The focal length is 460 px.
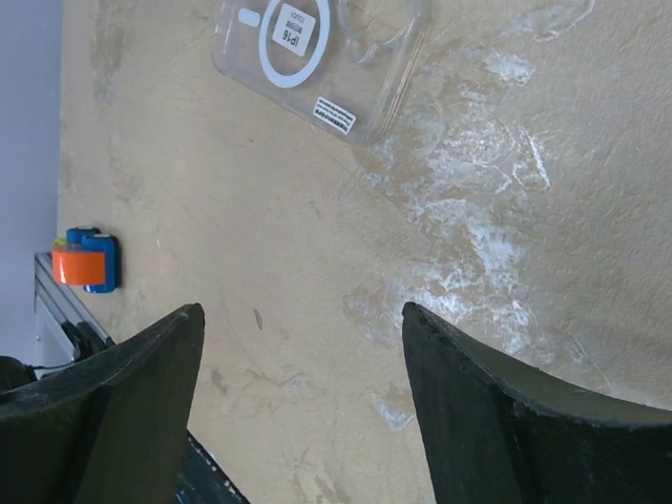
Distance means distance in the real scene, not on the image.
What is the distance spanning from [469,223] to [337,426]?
0.462 feet

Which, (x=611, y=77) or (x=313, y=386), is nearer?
(x=611, y=77)

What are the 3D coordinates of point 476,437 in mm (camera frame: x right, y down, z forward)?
(26, 34, 85)

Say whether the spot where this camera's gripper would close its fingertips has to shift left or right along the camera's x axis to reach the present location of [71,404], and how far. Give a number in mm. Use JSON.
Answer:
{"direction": "left", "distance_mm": 27}

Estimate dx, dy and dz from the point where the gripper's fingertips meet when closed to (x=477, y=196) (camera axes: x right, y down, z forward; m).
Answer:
(0.071, -0.051, 0.049)

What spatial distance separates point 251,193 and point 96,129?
0.925ft

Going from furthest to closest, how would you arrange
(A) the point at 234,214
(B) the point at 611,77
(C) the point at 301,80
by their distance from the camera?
(A) the point at 234,214, (C) the point at 301,80, (B) the point at 611,77

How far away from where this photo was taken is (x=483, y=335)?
0.651 ft

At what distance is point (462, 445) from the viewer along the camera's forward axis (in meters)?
0.092

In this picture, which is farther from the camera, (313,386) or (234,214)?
(234,214)

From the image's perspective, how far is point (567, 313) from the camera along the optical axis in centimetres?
17.6

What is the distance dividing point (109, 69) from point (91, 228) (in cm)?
16.7

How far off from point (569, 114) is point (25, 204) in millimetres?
683

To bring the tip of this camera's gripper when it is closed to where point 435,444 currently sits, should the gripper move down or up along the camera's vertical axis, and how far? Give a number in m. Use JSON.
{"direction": "down", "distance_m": 0.018}

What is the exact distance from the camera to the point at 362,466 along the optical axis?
25.0cm

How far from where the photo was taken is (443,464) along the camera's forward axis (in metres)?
0.103

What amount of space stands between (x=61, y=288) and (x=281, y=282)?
17.99 inches

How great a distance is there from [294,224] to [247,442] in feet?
0.551

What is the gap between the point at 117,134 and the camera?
0.436 m

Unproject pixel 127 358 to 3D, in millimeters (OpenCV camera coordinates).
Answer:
(-45, 23, 96)

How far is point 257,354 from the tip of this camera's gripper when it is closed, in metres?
0.170

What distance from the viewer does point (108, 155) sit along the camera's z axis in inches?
17.87

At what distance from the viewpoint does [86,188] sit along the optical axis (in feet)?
1.659

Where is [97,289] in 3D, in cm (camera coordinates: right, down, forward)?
(-24.1, 3.8, 44.1)

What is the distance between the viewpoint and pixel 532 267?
183 millimetres

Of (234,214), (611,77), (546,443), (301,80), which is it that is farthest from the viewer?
(234,214)

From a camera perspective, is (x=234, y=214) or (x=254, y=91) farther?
(x=234, y=214)
